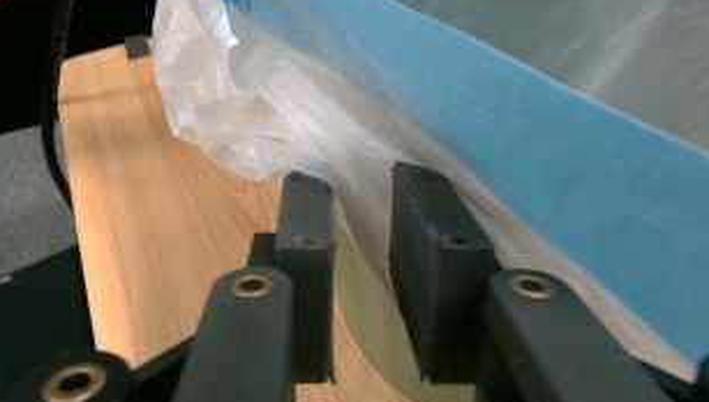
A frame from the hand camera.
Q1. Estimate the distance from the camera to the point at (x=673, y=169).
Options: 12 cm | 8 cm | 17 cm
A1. 8 cm

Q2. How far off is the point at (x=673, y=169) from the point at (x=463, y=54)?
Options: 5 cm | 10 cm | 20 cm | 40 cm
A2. 5 cm

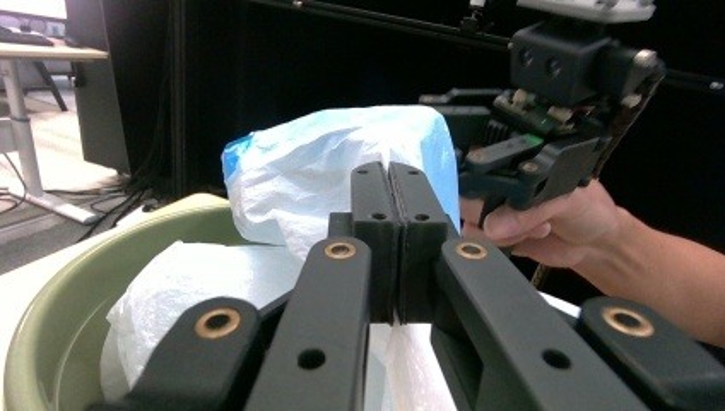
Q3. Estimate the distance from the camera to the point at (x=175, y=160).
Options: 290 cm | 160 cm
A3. 160 cm

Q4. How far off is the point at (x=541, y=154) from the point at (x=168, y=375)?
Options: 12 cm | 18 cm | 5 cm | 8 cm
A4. 18 cm

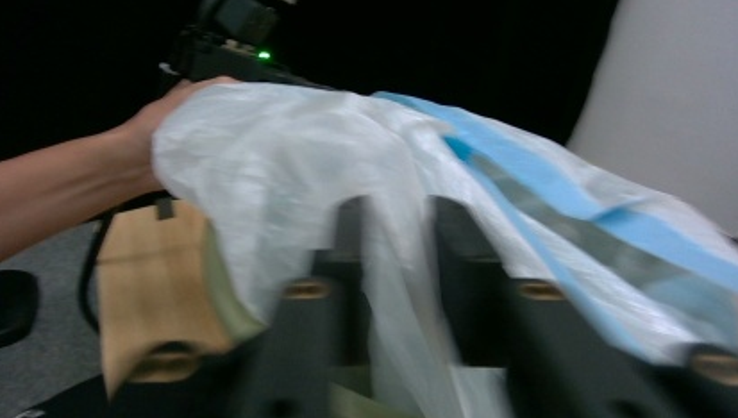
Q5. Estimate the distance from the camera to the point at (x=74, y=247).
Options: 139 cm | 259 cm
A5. 139 cm

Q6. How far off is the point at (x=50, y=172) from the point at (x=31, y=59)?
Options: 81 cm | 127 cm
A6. 81 cm

